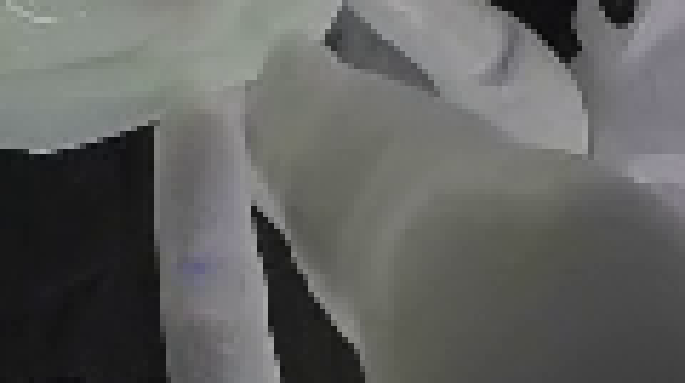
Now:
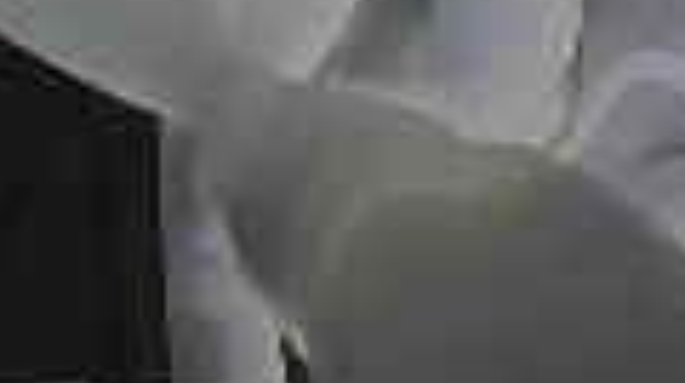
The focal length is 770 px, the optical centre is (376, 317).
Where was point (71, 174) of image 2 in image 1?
[122, 278]
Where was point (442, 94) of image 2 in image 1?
hidden
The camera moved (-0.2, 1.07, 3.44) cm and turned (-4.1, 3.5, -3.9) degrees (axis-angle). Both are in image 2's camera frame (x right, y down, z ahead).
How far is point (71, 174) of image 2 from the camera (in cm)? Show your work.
Match in image 1: (122, 278)
Lens distortion: too large to triangulate
Depth by eye ~ 93.2 cm
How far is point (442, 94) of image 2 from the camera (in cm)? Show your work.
Match in image 1: hidden, so can't triangulate
Depth by eye ~ 24.8 cm
